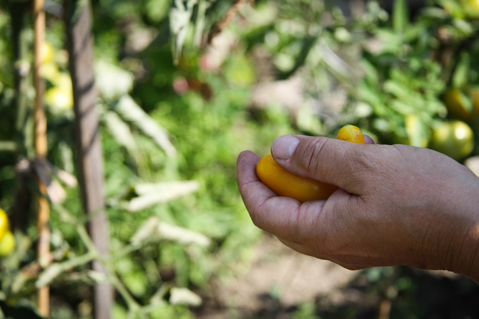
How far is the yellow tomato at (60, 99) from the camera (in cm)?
83.2
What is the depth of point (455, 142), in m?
0.817
